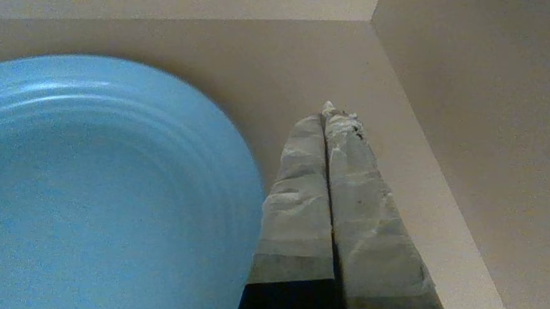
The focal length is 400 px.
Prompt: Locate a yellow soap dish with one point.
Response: I don't see any yellow soap dish in this image.

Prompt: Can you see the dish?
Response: yes

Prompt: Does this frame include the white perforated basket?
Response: no

